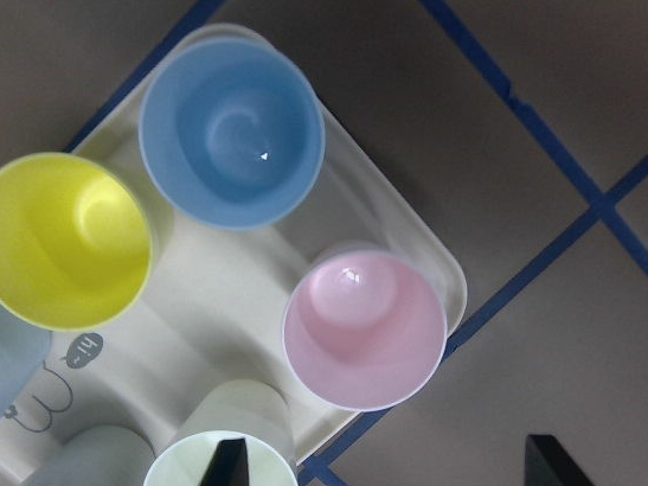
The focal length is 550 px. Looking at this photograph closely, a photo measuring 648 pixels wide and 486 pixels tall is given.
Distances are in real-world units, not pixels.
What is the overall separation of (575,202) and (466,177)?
6.7 cm

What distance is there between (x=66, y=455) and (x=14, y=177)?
6.09 inches

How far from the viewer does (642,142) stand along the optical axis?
310 millimetres

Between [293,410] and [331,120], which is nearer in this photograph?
[331,120]

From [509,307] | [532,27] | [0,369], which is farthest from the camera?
[509,307]

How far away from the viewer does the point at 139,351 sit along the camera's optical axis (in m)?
0.330

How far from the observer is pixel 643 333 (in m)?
0.334

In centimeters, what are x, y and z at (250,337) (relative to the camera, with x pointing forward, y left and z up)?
(32.9, 4.3, -5.6)

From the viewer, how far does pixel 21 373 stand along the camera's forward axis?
0.279 metres

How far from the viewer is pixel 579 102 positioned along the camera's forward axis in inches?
12.05

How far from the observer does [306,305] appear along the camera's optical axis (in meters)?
0.305

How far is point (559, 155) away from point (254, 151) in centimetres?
17.2

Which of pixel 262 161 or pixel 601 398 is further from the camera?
pixel 601 398

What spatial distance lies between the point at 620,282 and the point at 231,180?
0.779 feet

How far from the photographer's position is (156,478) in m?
0.269

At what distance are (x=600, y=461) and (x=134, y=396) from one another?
30.2cm

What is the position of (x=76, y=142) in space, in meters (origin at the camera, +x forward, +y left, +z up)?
(0.314, 0.137, 0.055)

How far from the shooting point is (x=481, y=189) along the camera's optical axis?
1.044ft

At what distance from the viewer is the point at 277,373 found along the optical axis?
0.334 metres

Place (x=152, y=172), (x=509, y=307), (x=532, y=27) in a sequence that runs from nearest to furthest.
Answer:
(x=152, y=172), (x=532, y=27), (x=509, y=307)

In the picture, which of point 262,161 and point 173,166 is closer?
point 173,166

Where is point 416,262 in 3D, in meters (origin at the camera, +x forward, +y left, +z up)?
(0.318, -0.053, -0.011)

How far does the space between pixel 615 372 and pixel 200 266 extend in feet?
0.868
